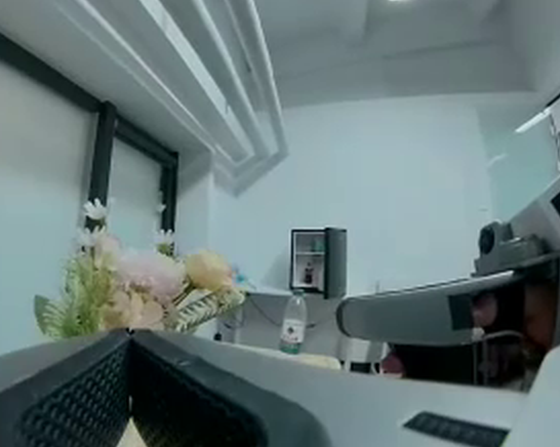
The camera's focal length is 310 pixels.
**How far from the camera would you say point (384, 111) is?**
Approximately 330.5 cm.

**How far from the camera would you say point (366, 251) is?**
It's 318.1 cm away.

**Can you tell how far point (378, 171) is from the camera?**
Looks like 325.3 cm.

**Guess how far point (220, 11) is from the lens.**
About 237.0 cm.

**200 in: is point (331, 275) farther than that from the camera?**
no

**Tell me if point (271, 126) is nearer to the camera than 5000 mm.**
yes

